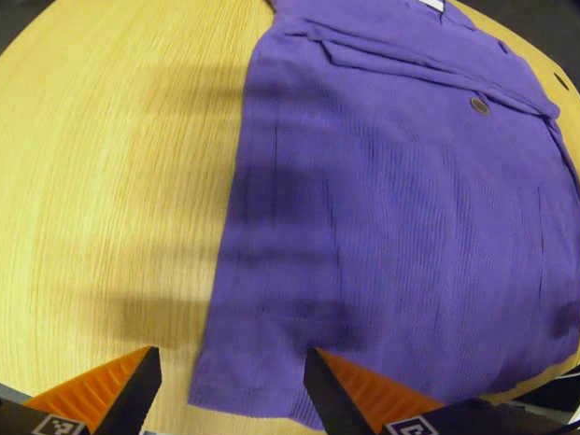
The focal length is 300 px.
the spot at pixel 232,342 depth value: 158 mm
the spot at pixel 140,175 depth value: 181 mm
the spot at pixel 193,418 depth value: 148 mm
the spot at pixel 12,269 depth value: 151 mm
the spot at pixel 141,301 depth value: 162 mm
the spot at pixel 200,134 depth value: 193 mm
